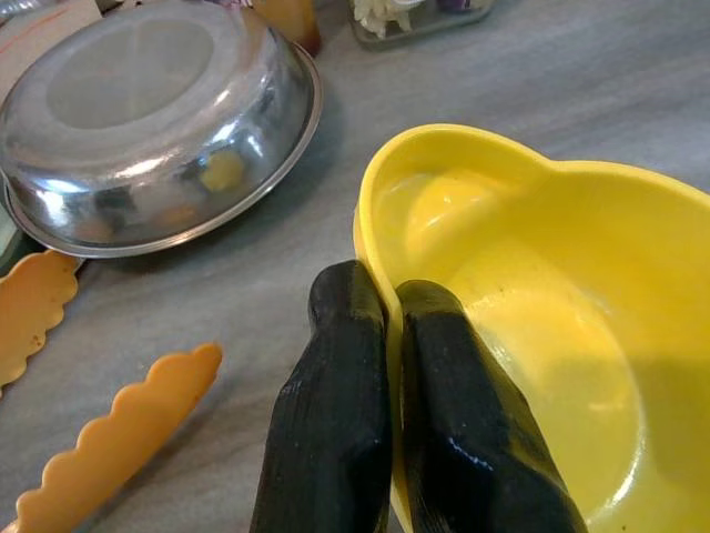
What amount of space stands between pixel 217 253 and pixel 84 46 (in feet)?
0.475

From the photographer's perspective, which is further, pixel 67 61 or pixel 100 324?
pixel 67 61

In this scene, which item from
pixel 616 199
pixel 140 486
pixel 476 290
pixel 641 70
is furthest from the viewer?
pixel 641 70

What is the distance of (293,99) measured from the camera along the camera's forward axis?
0.231 metres

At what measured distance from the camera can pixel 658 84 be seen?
0.733ft

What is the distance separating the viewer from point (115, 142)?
0.675 feet

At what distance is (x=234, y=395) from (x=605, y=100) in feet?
0.746

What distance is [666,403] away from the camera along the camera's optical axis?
0.127 metres

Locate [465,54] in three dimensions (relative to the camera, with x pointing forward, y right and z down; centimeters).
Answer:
(27.4, 6.7, -13.0)

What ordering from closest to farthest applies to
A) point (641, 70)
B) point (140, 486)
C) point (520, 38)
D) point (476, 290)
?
point (476, 290) → point (140, 486) → point (641, 70) → point (520, 38)

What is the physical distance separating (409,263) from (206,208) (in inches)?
4.67

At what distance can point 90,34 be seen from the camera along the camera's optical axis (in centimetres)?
25.4

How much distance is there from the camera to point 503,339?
13.9 centimetres

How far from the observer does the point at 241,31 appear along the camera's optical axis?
0.772 feet

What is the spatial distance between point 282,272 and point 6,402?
13.5 cm

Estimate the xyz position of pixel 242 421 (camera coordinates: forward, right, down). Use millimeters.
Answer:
(172, -44, 60)

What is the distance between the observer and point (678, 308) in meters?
0.124

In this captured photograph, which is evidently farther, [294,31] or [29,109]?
[294,31]

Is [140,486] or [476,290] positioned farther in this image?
[140,486]

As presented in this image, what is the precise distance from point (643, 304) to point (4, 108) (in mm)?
307

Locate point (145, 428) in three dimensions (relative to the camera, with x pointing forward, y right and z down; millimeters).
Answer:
(152, -72, 56)

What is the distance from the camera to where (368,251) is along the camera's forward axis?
94 mm

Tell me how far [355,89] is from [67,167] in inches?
6.52
